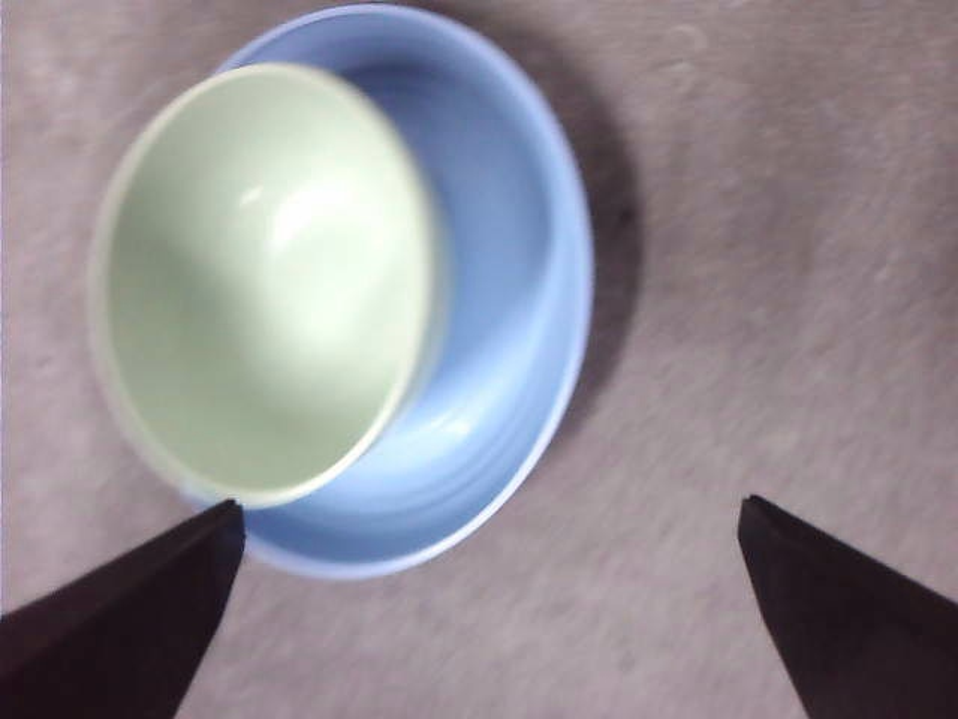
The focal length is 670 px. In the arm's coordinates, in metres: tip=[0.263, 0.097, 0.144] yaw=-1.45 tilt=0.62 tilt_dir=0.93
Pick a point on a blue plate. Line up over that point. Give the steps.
Blue plate: at (517, 321)
Spot straight below the gripper: (648, 460)
Gap right in the image ≈ -0.046 m
Gap up in the image ≈ 0.047 m
Image right, in the arm's axes = (cos(yaw), sin(yaw)) = (cos(-1.45), sin(-1.45)) = (0.121, -0.993)
Image up, in the arm's axes = (-sin(yaw), cos(yaw)) = (0.993, 0.121)
Move = gap right × image right + gap up × image up = -0.046 × (0.121, -0.993) + 0.047 × (0.993, 0.121) = (0.041, 0.051) m
Target = tip + move = (0.263, 0.097) + (0.041, 0.051) = (0.304, 0.148) m
Length of the move = √(0.041² + 0.051²) = 0.065 m
Lined up before the move (within 0.02 m)? 0.065 ≥ 0.02, so no
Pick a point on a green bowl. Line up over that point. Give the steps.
Green bowl: at (262, 286)
Spot straight below the gripper: (648, 460)
Gap right in the image ≈ -0.154 m
Gap up in the image ≈ 0.063 m
Image right, in the arm's axes = (cos(yaw), sin(yaw)) = (cos(-1.45), sin(-1.45)) = (0.121, -0.993)
Image up, in the arm's axes = (-sin(yaw), cos(yaw)) = (0.993, 0.121)
Move = gap right × image right + gap up × image up = -0.154 × (0.121, -0.993) + 0.063 × (0.993, 0.121) = (0.044, 0.161) m
Target = tip + move = (0.263, 0.097) + (0.044, 0.161) = (0.307, 0.258) m
Length of the move = √(0.044² + 0.161²) = 0.167 m
Lined up before the move (within 0.02 m)? 0.167 ≥ 0.02, so no
